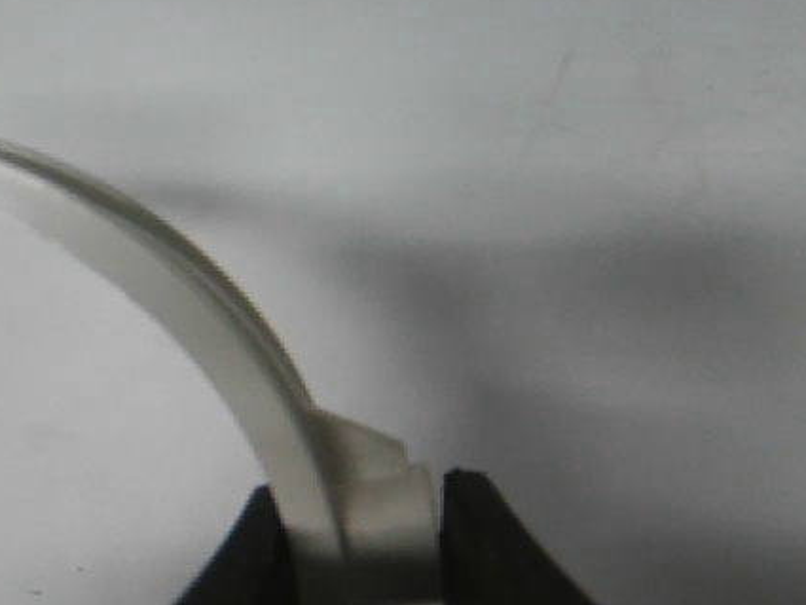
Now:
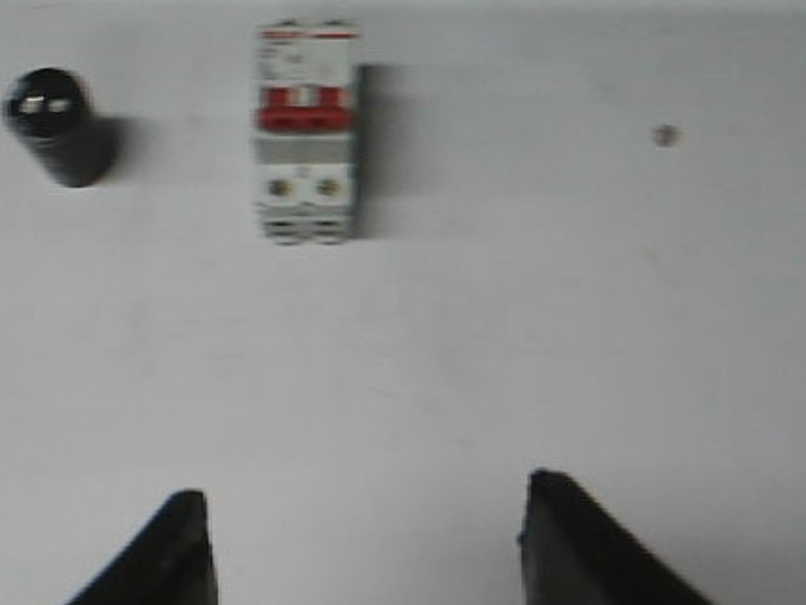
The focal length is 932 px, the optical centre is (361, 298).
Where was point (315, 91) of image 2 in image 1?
out of view
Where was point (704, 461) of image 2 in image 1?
out of view
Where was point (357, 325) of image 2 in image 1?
out of view
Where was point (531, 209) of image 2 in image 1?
out of view
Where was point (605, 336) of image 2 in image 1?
out of view
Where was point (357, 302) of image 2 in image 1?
out of view
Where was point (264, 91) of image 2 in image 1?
out of view
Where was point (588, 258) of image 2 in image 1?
out of view
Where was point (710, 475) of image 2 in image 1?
out of view
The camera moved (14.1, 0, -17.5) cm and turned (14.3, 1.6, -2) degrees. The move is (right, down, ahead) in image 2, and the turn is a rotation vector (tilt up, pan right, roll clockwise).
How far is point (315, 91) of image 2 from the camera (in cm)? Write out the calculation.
In image 1: out of view, so can't triangulate
Estimated depth ≈ 32.1 cm
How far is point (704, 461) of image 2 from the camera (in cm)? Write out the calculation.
In image 1: out of view, so can't triangulate
Estimated depth ≈ 35.8 cm
